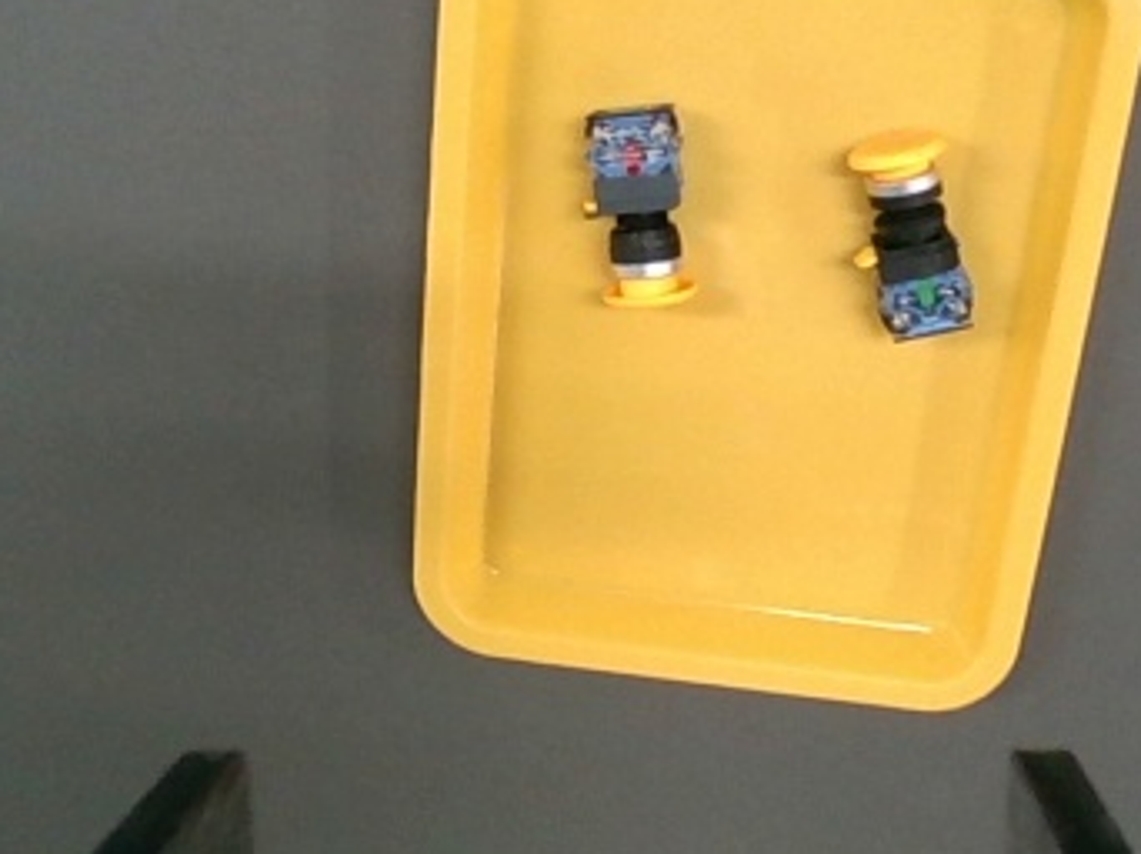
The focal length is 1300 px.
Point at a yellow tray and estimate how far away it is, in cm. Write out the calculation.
Pixel: (735, 488)
Opposite edges: (427, 247), (1083, 329)
Size in the image = √((1083 - 427)² + (329 - 247)²) = 661 px
True size ≈ 26.2 cm
Distance = focal length × true size / size in the image = 1300 × 26.2 / 661 = 51.5 cm
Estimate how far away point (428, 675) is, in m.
0.608
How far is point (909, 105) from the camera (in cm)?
51.5
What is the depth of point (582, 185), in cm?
53.3
